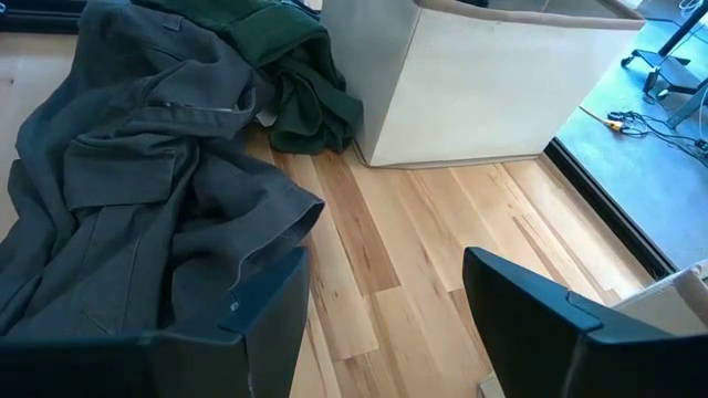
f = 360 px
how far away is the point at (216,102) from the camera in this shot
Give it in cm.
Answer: Roughly 33.7 cm from the viewpoint.
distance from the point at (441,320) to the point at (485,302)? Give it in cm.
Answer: My estimate is 27.2 cm.
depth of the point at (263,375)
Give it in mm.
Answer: 66 mm.
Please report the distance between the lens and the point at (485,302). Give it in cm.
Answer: Estimated at 9.2 cm.
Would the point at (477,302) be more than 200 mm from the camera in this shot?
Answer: nope
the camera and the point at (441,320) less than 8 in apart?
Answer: nope
